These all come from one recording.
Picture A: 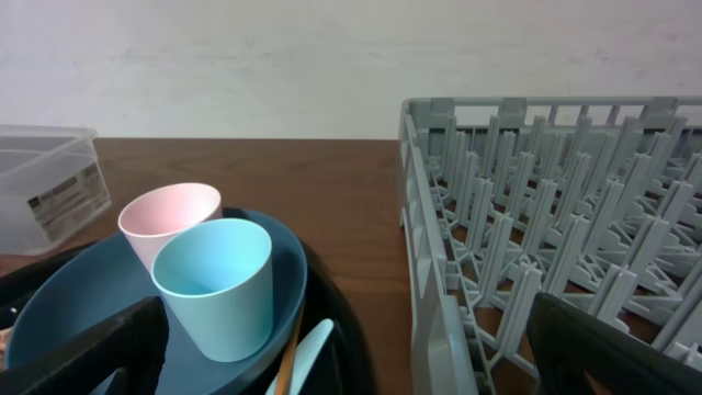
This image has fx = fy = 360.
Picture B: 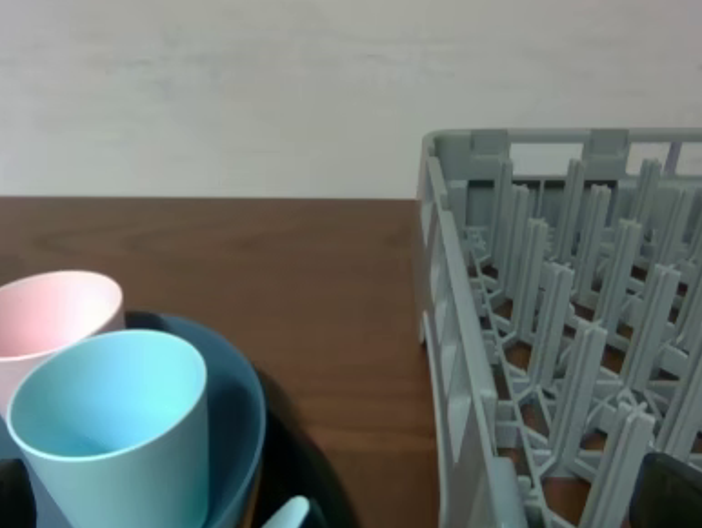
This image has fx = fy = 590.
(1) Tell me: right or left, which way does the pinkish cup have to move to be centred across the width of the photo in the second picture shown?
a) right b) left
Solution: a) right
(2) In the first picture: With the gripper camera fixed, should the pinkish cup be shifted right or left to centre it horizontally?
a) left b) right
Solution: b) right
